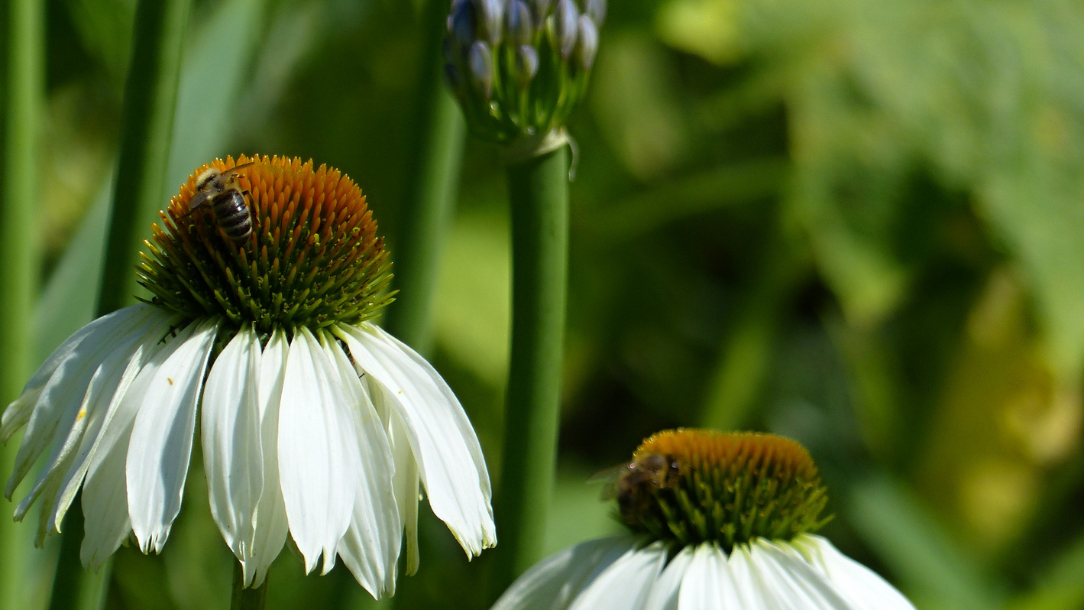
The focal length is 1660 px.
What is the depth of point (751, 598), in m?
0.25
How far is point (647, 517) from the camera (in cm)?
27.9
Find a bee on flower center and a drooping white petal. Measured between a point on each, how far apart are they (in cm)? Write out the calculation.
Bee on flower center: pixel (224, 202), depth ≈ 24.7 cm
Drooping white petal: pixel (372, 492), depth ≈ 22.8 cm
Gap across the image ≈ 4.8 cm
Depth gap = 24.7 - 22.8 = 1.9 cm
Straight-line distance = √(gap across the image² + depth gap²) = √(4.8² + 1.9²) = 5.2 cm
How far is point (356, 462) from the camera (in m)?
0.23
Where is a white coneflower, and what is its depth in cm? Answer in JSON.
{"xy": [716, 605], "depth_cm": 24.9}
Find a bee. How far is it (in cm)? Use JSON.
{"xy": [637, 484], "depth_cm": 28.3}
